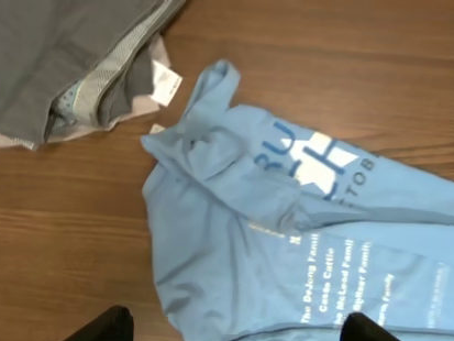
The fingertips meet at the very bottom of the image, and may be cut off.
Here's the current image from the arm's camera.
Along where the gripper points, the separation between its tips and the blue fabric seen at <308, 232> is 0.28m.
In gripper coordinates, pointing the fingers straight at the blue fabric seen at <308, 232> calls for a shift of 0.08m to the right and 0.15m down.
